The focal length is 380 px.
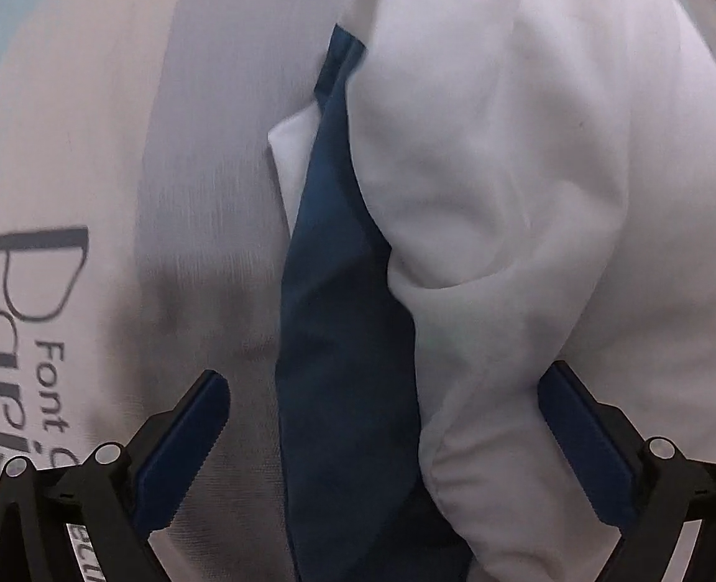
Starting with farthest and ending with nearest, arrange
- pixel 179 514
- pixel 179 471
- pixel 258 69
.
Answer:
pixel 258 69 → pixel 179 514 → pixel 179 471

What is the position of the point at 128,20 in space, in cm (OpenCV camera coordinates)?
(-16.5, -18.4, 18.1)

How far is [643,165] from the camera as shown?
9.3cm

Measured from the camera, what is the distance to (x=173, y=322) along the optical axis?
0.15m

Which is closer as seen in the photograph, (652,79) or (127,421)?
(652,79)

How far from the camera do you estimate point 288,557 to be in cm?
13.5

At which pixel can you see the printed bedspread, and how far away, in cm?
(73, 140), 15.9 cm

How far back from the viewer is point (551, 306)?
3.61 inches

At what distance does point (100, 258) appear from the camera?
151 mm

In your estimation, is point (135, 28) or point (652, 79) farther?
point (135, 28)

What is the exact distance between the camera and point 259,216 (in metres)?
0.17

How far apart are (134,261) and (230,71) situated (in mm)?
120

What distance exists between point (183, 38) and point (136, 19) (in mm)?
52

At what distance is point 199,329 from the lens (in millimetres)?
153

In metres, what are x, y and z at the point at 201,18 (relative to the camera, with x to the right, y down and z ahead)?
(-0.107, -0.177, 0.192)

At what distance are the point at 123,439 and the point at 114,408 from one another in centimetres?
1.4

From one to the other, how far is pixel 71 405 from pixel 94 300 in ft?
0.16

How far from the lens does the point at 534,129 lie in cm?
9.3
